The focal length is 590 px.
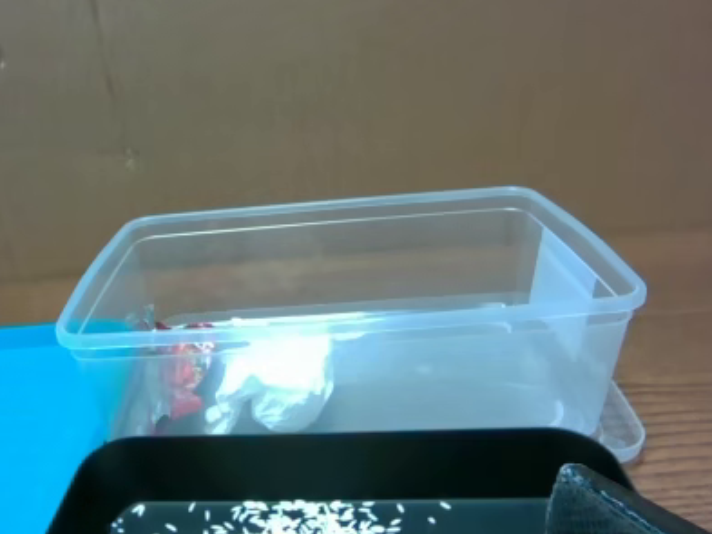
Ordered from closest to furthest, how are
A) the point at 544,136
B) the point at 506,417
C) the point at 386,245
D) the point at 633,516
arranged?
1. the point at 633,516
2. the point at 506,417
3. the point at 386,245
4. the point at 544,136

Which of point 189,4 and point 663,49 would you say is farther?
point 663,49

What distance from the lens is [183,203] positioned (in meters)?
0.596

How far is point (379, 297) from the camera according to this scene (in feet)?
1.643

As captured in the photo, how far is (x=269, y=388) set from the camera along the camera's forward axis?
31.1 cm

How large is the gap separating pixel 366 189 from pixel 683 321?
11.60 inches

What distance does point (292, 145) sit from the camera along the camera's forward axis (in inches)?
23.03

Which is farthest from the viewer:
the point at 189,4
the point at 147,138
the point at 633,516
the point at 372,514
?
the point at 147,138

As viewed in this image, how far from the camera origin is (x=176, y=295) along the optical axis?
1.552ft

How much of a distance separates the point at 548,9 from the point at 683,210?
257mm

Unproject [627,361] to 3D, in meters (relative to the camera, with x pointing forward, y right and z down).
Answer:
(0.441, 0.187, 0.066)

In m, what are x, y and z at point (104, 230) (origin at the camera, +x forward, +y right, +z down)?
(0.598, -0.269, -0.039)

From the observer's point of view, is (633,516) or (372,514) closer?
(633,516)

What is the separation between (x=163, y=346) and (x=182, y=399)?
0.120 ft

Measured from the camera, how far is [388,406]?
323 millimetres

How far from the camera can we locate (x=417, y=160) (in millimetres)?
605

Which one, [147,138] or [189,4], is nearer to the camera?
[189,4]

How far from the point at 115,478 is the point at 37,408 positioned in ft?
0.431

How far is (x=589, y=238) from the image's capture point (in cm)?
37.6

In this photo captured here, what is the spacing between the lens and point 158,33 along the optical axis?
1.726 ft

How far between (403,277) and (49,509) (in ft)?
1.019

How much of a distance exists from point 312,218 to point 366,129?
0.518 feet

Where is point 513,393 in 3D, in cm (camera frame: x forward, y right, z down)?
(32.7, 8.2, 6.8)
